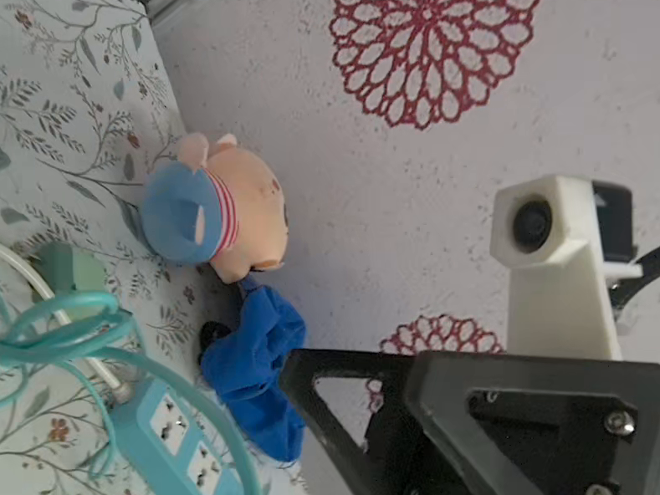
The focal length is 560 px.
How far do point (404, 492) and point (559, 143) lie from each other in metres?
0.457

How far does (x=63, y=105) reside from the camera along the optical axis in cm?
45.1

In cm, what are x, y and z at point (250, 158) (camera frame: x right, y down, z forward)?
(-7.7, -7.4, 53.2)

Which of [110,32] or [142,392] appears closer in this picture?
[142,392]

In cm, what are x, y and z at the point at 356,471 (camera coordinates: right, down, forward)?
(0.9, 7.8, 20.0)

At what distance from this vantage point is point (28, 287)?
13.93 inches

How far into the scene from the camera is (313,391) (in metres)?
0.202

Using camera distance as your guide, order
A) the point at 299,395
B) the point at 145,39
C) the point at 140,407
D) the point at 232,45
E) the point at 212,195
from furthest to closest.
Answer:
the point at 232,45
the point at 145,39
the point at 212,195
the point at 140,407
the point at 299,395

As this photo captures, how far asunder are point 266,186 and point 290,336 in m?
0.132

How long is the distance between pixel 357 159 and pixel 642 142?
272 mm

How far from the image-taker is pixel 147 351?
1.408 ft

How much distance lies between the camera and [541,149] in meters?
0.593

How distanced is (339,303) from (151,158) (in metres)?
0.263

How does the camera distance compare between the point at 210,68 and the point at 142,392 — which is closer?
the point at 142,392

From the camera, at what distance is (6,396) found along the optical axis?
307mm

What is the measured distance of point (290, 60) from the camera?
26.68 inches

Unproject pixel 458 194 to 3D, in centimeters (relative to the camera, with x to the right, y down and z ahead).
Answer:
(13.1, -4.8, 62.0)

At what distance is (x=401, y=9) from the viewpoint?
63.4 cm

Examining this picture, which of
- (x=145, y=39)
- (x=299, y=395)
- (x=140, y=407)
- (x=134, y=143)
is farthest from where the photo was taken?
(x=145, y=39)

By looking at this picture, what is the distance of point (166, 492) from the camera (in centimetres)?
38.0

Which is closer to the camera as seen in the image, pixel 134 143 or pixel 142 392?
pixel 142 392

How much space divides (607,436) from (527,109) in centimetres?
49.0
